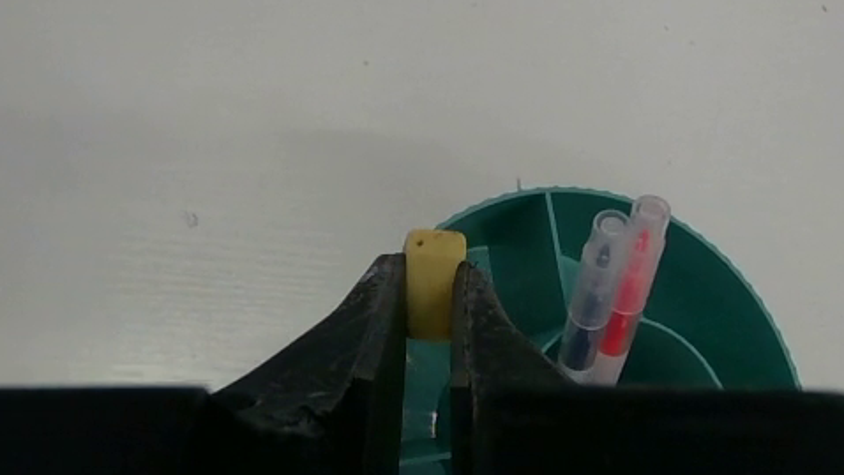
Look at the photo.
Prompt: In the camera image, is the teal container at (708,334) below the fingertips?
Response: yes

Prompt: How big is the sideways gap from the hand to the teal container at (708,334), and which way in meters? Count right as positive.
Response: 0.09

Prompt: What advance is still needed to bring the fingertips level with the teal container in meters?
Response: 0.04

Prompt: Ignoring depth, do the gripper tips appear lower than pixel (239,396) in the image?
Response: no

